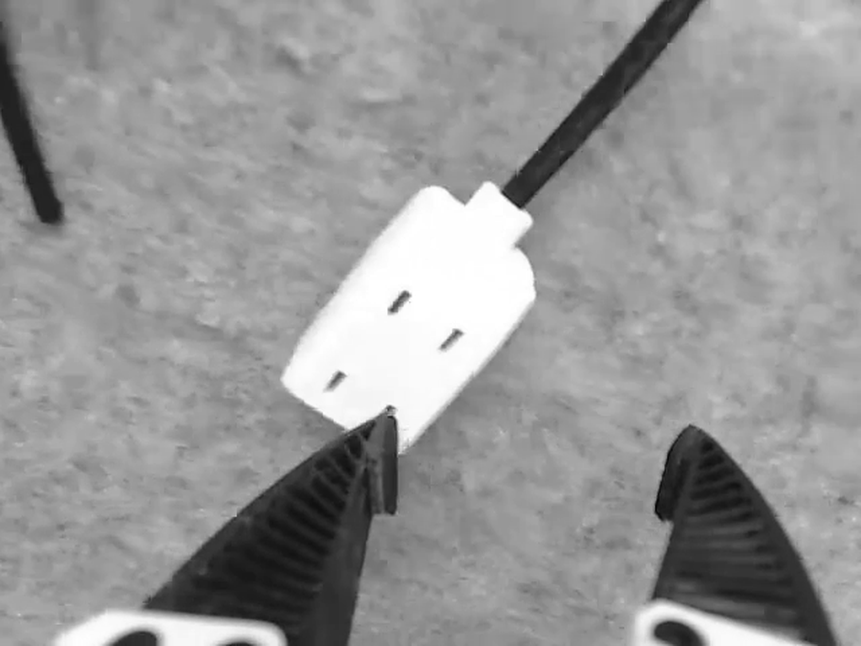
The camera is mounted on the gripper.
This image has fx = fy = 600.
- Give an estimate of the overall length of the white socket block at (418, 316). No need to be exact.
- approx. 6 centimeters
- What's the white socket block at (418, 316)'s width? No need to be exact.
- approx. 3 centimeters
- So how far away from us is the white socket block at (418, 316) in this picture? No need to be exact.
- approx. 11 centimeters
